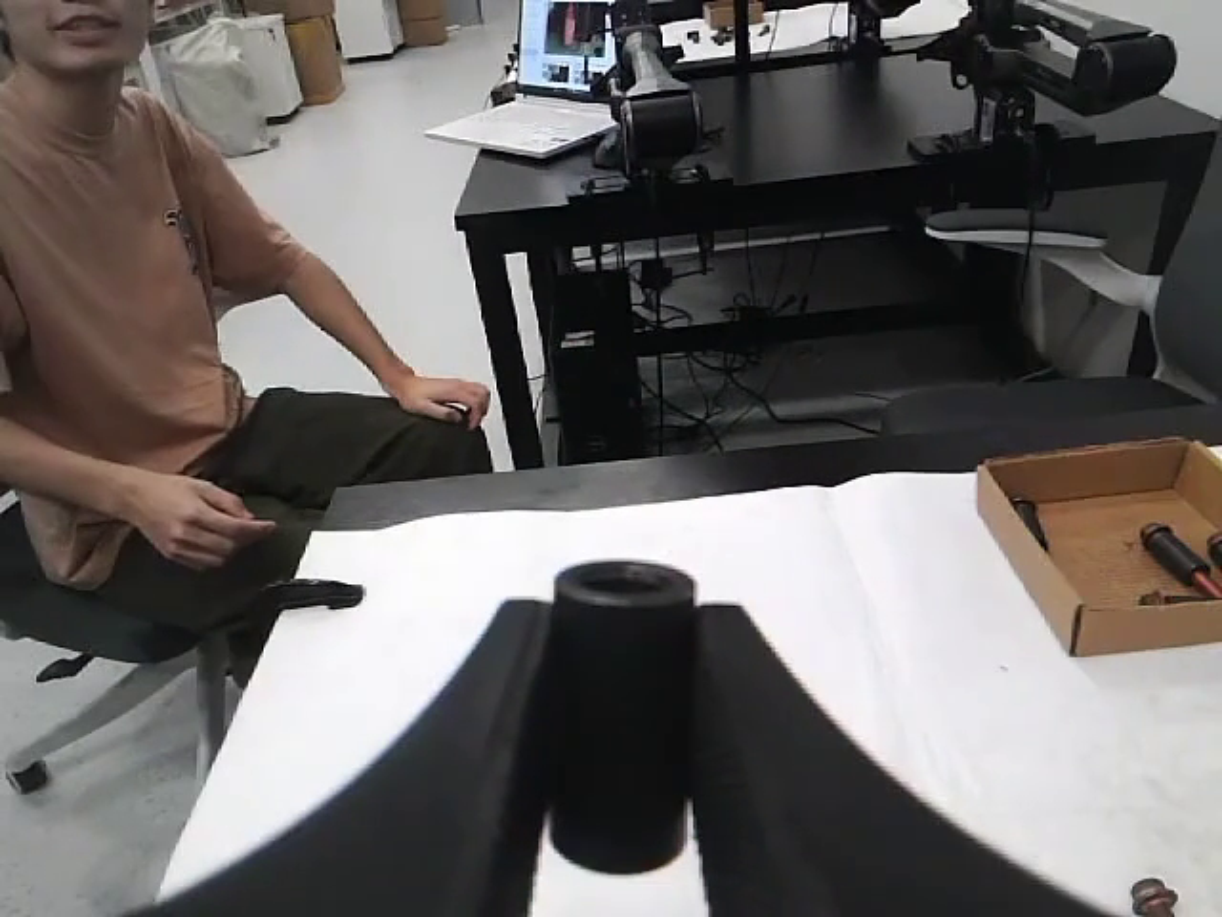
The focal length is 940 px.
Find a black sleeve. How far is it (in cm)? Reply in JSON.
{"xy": [621, 736], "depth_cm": 10.7}
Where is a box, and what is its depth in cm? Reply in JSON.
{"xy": [1070, 612], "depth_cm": 56.0}
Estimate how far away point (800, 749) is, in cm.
8.2
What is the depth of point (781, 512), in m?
0.72
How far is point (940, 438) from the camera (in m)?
0.79
